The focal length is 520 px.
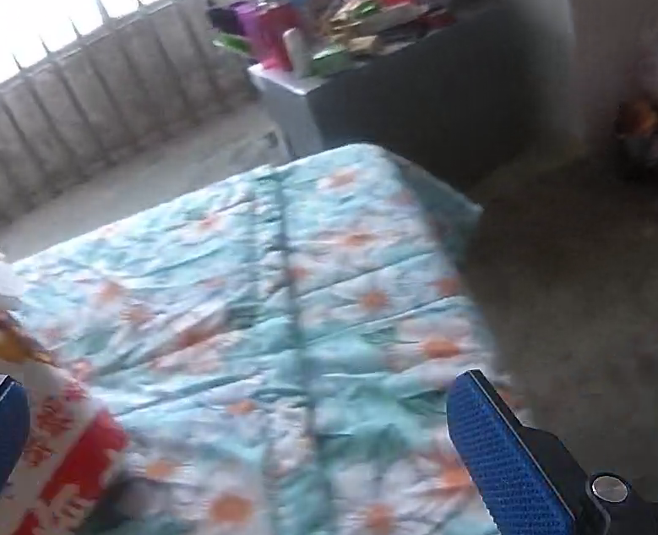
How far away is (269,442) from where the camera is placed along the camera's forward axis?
28.8 centimetres

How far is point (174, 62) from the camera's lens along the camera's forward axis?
6.780 ft

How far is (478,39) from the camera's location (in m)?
1.062

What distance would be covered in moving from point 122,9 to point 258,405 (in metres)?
2.097

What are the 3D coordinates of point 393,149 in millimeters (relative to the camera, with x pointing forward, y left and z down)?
(1096, -142, -251)

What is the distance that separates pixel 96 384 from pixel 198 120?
207.0 cm

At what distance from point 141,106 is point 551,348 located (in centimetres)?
195.3

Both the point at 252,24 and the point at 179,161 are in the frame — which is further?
the point at 179,161

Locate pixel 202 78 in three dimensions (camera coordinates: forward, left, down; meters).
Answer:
(2.151, 0.546, -0.842)

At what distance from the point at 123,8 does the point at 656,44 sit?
1960 mm

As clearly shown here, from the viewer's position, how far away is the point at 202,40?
206.3cm

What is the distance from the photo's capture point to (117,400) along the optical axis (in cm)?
35.0

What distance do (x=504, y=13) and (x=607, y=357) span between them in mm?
780

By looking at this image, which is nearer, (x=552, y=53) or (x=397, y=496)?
(x=397, y=496)

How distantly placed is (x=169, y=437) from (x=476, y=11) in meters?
1.102

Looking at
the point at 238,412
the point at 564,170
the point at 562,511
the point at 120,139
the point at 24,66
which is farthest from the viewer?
the point at 120,139

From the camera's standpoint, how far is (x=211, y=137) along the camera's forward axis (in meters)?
2.050

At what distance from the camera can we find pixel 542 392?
78.4 cm

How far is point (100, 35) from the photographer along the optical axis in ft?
6.177

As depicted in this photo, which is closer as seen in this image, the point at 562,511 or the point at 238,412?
the point at 562,511

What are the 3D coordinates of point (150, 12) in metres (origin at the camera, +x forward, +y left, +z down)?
(1.914, 0.725, -1.083)

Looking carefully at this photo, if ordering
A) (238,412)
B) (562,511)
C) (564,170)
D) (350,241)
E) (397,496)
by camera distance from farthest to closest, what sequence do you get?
(564,170) → (350,241) → (238,412) → (397,496) → (562,511)

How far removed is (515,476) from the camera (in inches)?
3.30
